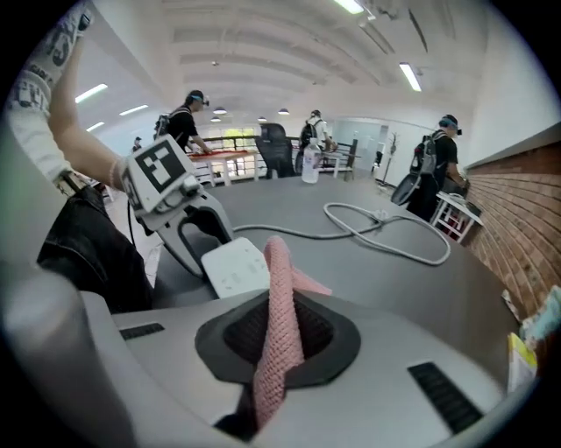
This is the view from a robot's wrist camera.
Prompt: How do the point at (354, 290) and the point at (242, 105) compare, which is closer to the camera?
Response: The point at (354, 290)

Prompt: Can you tell me whether the point at (383, 120) or the point at (379, 287) is closer to the camera?
Response: The point at (379, 287)

Prompt: Please report the distance between the lens and the point at (358, 108). (in m)
Response: Around 3.58 m

Prompt: is the camera less than 2 m away from the point at (256, 119)
Response: No

Prompt: Could you estimate how far the point at (240, 161) is from the camera in m?
Response: Around 3.22 m

